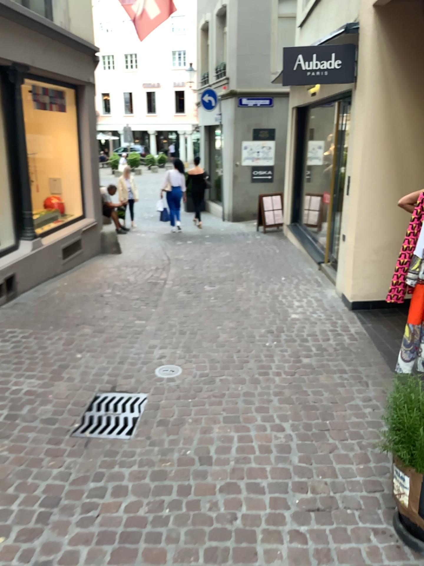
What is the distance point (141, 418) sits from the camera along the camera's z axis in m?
3.01

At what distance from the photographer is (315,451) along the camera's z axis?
260 cm

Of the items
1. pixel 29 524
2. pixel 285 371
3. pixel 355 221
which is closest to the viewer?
pixel 29 524

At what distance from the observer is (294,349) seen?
3.98 m

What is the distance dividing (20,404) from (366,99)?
3.90 m

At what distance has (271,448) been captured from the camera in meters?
2.63

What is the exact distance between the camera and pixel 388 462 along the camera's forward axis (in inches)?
87.3

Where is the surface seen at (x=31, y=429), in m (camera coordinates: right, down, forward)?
(-1.08, 0.91, 2.86)

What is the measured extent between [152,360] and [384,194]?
274cm

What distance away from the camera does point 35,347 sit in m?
4.02

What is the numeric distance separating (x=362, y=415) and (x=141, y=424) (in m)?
1.36

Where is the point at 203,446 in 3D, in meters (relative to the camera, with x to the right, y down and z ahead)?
(-0.04, 0.95, 2.67)

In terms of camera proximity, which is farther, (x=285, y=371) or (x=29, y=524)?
(x=285, y=371)

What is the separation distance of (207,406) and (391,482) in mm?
1273

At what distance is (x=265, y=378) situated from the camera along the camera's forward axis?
3.48 meters

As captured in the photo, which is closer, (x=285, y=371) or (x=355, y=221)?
(x=285, y=371)

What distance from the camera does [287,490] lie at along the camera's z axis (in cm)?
229

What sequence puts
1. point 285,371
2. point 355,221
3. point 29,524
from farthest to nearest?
point 355,221 > point 285,371 > point 29,524

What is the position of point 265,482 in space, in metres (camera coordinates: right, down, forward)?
(0.27, 1.01, 2.35)

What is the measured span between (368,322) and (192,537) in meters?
3.12

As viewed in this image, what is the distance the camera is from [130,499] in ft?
7.40

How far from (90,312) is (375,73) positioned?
359 centimetres
